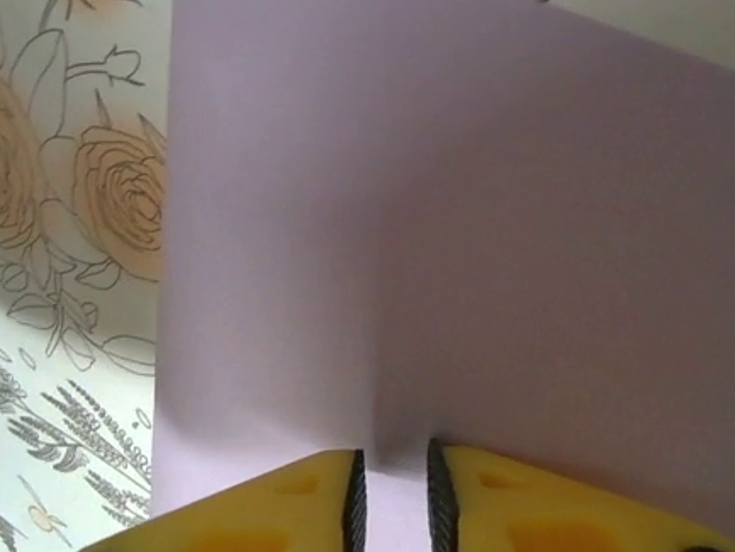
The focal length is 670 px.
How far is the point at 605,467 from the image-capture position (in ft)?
0.261

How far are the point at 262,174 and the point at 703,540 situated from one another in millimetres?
65

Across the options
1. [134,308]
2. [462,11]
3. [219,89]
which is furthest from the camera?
[134,308]

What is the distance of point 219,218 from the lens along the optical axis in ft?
0.310

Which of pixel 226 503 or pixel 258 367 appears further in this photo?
pixel 258 367

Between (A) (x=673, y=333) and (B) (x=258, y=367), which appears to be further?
(B) (x=258, y=367)

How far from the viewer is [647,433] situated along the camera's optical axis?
0.075 meters

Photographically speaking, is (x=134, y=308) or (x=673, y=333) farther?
(x=134, y=308)

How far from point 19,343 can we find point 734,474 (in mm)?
136

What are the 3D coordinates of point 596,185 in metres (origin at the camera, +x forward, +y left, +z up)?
(0.066, -0.023, 0.009)

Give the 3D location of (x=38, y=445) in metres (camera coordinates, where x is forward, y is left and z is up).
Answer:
(0.162, 0.078, -0.040)

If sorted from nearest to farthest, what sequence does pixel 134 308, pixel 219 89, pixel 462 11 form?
pixel 462 11 < pixel 219 89 < pixel 134 308

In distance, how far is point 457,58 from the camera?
0.067 metres

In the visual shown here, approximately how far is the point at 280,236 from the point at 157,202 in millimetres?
25

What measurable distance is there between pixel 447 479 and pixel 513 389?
0.044ft

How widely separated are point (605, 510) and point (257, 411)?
0.185 ft

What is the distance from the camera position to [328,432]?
101mm

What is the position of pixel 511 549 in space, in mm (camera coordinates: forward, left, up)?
(66, -14, -26)

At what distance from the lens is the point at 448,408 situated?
8.8 cm

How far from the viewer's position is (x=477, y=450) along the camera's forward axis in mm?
87

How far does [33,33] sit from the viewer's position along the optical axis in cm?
10.1

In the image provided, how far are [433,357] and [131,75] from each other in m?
0.058

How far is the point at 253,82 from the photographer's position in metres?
0.082
